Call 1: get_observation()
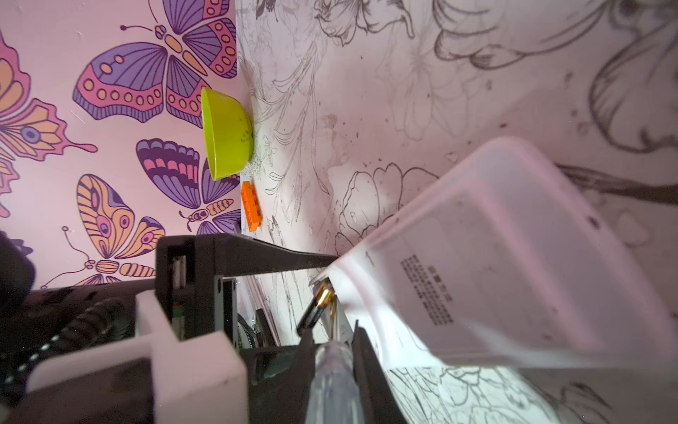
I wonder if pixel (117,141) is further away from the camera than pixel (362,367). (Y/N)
Y
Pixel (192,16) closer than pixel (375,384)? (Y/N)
N
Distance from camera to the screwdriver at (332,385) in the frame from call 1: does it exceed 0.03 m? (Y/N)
Y
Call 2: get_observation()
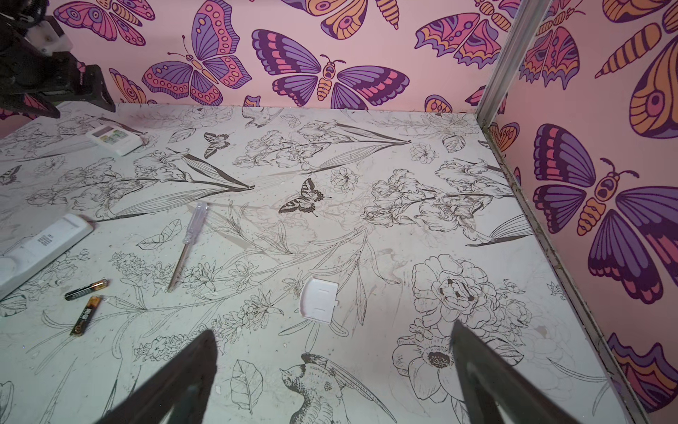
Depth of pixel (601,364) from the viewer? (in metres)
approx. 0.257 m
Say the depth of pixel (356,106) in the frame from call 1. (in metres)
approx. 0.134 m
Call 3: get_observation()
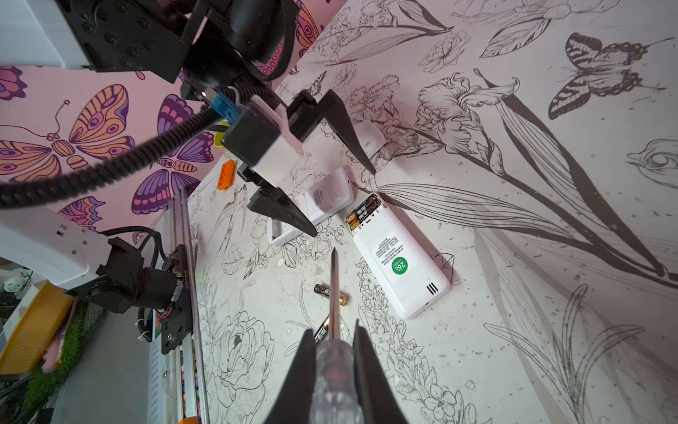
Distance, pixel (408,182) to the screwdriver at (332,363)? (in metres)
approx. 0.236 m
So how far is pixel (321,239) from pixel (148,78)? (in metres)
approx. 0.528 m
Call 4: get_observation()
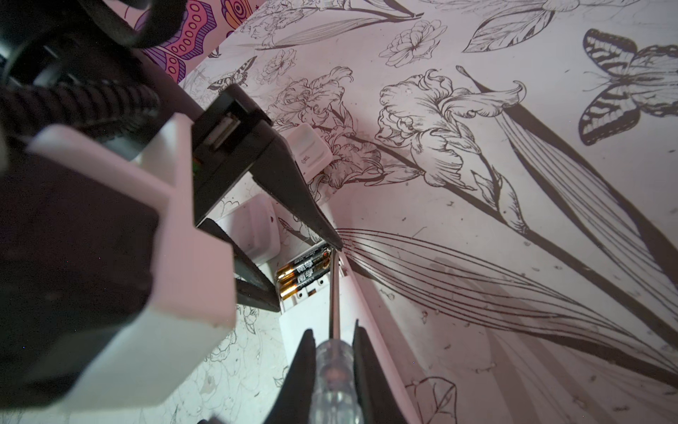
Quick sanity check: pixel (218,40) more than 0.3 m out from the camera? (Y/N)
Y
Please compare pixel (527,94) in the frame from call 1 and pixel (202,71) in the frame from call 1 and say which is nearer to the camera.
pixel (527,94) in the frame from call 1
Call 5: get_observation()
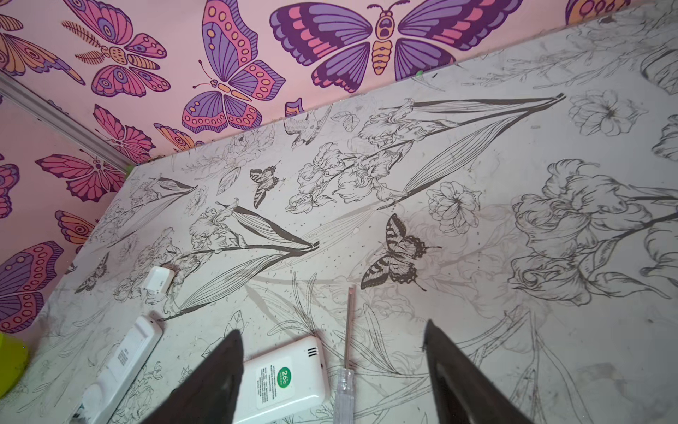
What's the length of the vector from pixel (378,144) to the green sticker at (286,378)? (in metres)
approx. 0.297 m
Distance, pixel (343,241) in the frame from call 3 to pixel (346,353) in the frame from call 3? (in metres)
approx. 0.221 m
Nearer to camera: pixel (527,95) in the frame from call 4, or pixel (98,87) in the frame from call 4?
pixel (98,87) in the frame from call 4
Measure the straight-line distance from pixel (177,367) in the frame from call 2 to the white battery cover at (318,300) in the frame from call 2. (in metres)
approx. 0.241 m
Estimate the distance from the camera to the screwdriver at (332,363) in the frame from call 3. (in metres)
approx. 0.074 m
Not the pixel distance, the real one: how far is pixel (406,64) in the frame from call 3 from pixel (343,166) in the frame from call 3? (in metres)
approx. 0.174 m
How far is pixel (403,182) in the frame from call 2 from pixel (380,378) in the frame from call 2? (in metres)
approx. 0.293 m
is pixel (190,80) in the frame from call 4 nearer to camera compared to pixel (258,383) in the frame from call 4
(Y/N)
N
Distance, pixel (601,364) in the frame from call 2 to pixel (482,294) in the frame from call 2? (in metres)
approx. 0.121 m
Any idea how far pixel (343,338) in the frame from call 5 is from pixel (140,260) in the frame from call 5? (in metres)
approx. 0.430 m
